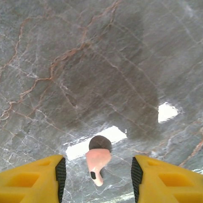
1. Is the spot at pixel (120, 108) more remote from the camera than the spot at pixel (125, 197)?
no
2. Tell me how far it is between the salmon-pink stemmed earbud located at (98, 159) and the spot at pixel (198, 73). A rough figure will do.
8cm
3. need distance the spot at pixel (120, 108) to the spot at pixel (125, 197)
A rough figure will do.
7cm
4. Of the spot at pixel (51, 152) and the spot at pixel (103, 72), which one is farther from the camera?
the spot at pixel (51, 152)
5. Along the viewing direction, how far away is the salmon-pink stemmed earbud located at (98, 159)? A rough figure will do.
11cm
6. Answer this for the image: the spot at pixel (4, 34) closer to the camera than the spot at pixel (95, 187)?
yes
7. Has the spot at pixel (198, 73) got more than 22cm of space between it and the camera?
no
